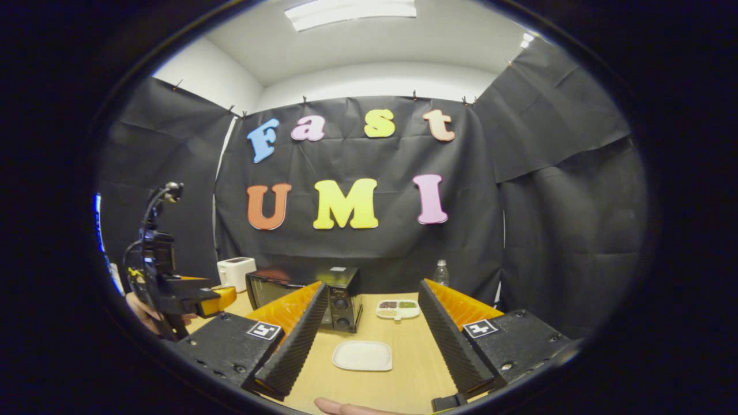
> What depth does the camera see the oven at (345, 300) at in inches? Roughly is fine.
Its depth is about 18 inches.
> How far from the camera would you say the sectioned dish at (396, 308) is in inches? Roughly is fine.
Estimated at 23 inches.
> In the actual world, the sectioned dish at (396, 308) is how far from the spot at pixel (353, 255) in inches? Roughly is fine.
I get 17 inches.
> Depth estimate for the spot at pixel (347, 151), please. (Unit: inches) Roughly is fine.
I'd estimate 42 inches.
